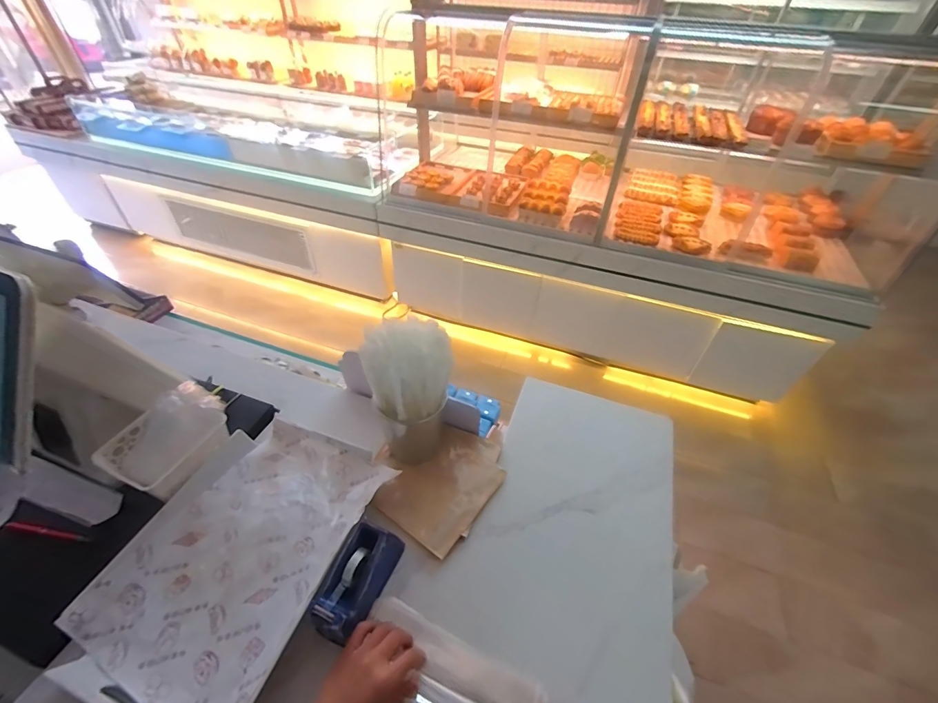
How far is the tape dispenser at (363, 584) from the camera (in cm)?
52.8
